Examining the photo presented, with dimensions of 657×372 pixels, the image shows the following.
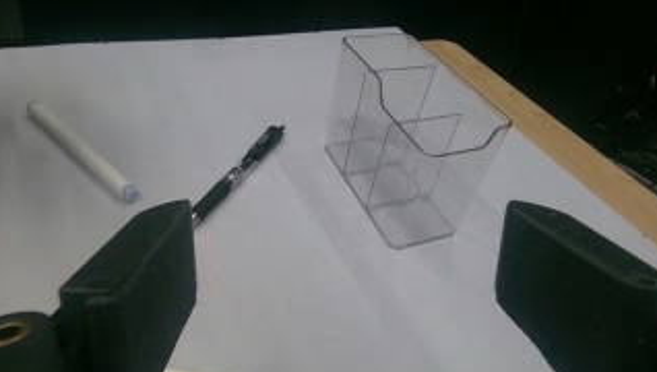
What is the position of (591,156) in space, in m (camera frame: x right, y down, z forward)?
(0.281, -0.032, 0.498)

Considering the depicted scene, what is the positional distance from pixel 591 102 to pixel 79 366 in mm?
1959

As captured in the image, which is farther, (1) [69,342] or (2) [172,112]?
(2) [172,112]

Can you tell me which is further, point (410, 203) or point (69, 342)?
point (410, 203)

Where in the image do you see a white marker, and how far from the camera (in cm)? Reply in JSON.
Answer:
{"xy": [83, 151], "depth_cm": 32.9}

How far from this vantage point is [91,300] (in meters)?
0.06

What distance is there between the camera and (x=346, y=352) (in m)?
0.26

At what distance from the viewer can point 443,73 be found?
0.33 m

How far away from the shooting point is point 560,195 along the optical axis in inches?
16.06

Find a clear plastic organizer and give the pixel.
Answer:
(410, 131)

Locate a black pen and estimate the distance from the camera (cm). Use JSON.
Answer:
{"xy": [238, 176], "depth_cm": 34.5}

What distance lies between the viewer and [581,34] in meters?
1.57

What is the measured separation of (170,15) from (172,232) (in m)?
0.67

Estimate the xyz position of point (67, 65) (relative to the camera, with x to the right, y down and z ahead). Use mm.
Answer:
(-260, -120, 432)

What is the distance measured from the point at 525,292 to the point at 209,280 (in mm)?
223

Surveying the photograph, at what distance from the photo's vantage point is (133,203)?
0.32m

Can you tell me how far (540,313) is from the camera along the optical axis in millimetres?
86

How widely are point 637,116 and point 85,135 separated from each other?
2.04 meters

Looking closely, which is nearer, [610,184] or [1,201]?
[1,201]

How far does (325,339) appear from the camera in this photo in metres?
0.26
